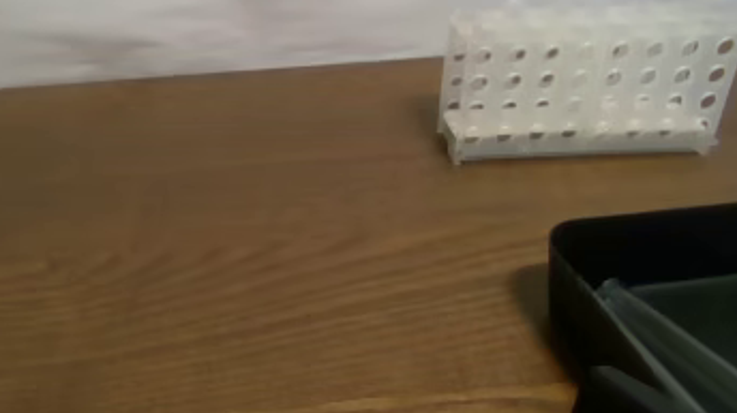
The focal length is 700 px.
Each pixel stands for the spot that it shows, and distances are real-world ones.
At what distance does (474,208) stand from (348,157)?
0.097 metres

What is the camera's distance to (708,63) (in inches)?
19.60

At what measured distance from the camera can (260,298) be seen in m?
0.375

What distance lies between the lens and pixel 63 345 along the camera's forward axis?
33.4 cm

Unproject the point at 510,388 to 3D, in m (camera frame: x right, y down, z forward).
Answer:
(0.062, 0.082, 0.340)

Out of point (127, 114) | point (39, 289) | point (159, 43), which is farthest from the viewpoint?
point (159, 43)

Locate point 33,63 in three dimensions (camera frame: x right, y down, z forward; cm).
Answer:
(-29.7, -12.7, 56.7)

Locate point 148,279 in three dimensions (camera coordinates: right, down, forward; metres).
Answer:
(-0.124, 0.042, 0.381)

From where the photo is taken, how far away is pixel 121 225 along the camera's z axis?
419 mm

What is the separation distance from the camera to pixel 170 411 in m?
0.308

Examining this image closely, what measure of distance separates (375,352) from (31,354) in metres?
0.171

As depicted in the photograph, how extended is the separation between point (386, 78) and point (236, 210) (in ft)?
0.763

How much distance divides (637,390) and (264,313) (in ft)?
0.929

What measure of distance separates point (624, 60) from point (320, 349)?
285mm

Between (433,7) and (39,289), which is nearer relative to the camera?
(39,289)

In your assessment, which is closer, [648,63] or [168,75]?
[648,63]

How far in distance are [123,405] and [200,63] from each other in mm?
374

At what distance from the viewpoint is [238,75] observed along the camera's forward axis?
2.002ft

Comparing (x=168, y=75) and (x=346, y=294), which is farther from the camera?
(x=168, y=75)

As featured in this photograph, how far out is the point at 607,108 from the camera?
50.3cm

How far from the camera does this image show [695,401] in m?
0.341

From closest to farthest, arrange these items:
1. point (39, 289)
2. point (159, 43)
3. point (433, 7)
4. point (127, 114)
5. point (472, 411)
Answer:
point (472, 411) < point (39, 289) < point (127, 114) < point (159, 43) < point (433, 7)

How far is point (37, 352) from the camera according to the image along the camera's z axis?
1.078 ft
